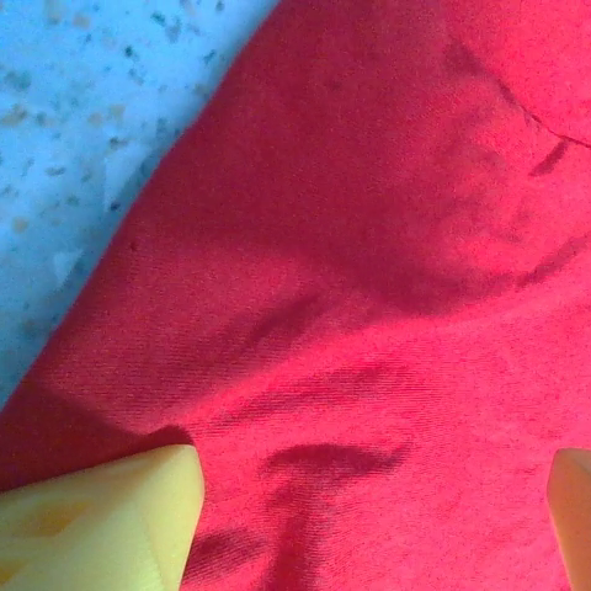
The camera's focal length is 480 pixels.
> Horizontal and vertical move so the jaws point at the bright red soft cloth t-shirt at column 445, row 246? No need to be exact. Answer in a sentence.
You'd go 0.02 meters to the right and 0.03 meters up.
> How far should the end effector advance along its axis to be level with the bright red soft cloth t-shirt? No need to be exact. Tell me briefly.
Roughly 0.05 meters.
